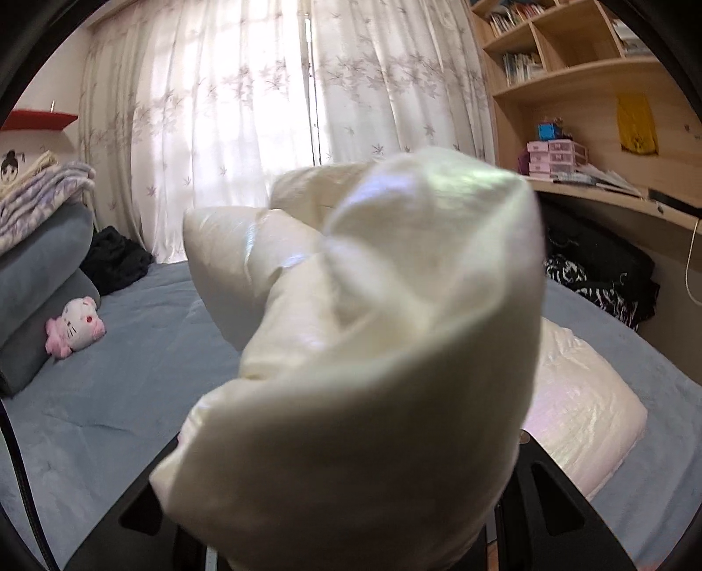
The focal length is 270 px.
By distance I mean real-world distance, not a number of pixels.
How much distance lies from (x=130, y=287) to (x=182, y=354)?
2.532 feet

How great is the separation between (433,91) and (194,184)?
125.7 centimetres

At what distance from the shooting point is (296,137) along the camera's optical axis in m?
1.10

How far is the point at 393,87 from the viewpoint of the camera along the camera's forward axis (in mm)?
1006

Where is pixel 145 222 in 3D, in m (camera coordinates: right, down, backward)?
(-1.079, -0.399, -1.076)

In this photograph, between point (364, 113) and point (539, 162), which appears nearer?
point (539, 162)

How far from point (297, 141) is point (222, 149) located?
370 mm

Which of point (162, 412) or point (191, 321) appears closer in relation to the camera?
point (162, 412)

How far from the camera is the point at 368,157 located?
1158mm

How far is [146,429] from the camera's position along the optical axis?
0.870 feet

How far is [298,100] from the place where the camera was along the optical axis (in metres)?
1.02

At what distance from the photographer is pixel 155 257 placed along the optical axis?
117.4 centimetres

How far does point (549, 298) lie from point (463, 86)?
3.922 feet

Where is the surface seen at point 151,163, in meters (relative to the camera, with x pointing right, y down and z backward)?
(-1.025, -0.695, -0.980)

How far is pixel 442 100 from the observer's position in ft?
3.26

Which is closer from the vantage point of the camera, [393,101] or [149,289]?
[149,289]

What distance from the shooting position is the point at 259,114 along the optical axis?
102.0 centimetres

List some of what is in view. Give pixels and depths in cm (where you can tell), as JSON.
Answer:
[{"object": "curtains", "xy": [263, 110], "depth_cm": 101.3}, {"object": "black bag", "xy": [601, 268]}, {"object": "puffy cream jacket", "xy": [373, 330]}, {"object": "pink-and-white plush toy", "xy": [74, 325]}, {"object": "blue bed", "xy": [131, 395], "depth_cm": 32.6}]
